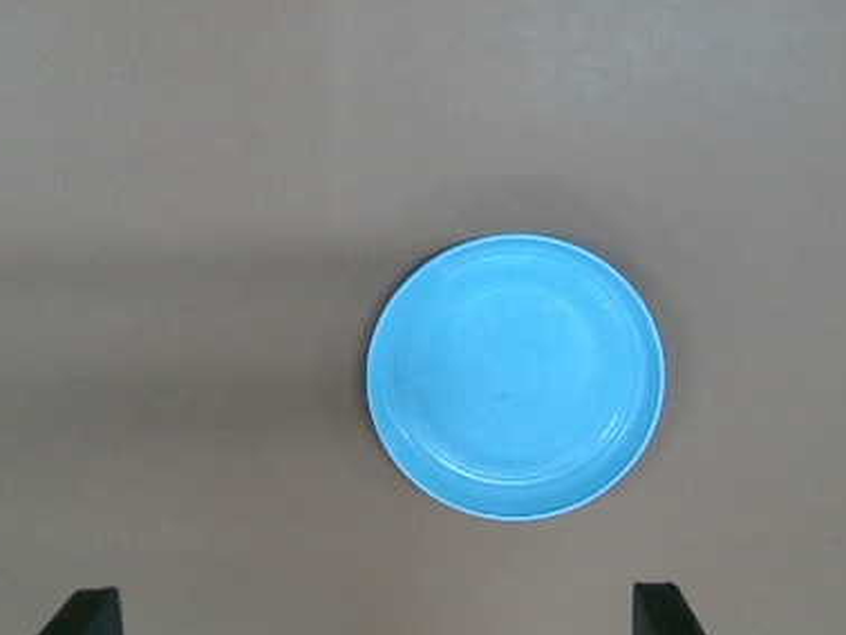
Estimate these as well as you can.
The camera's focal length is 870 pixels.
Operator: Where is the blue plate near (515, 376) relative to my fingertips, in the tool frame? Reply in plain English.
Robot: Move 0.070 metres to the right, 0.053 metres down and 0.427 metres forward.
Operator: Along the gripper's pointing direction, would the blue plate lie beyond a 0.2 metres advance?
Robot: Yep
